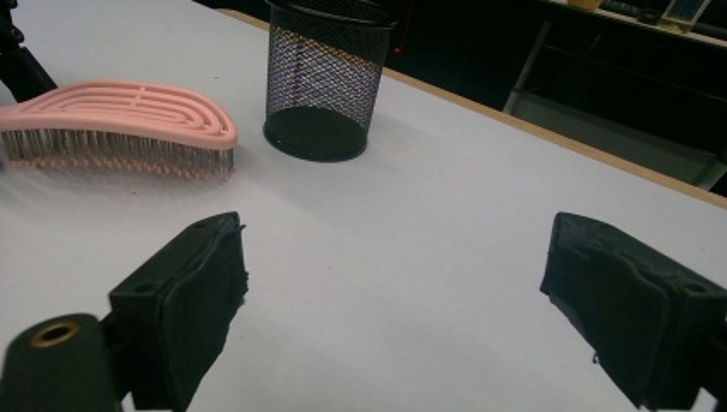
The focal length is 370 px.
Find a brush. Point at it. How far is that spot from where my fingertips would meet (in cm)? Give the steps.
Where the fingertips would meet: pixel (392, 227), depth: about 11.2 cm
Brush: pixel (122, 124), depth: about 19.9 cm
Ahead = object depth - fingertip depth = 19.9 - 11.2 = 8.7 cm
Right of the fingertips: about -13.8 cm
Down from the fingertips: about -5.0 cm
Total distance = sqrt(ahead^2 + right^2 + down^2) = sqrt(8.7^2 + (-13.8)^2 + (-5.0)^2) = 17.1 cm
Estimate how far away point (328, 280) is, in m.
0.187
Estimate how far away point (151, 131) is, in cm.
20.2
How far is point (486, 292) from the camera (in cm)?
20.3
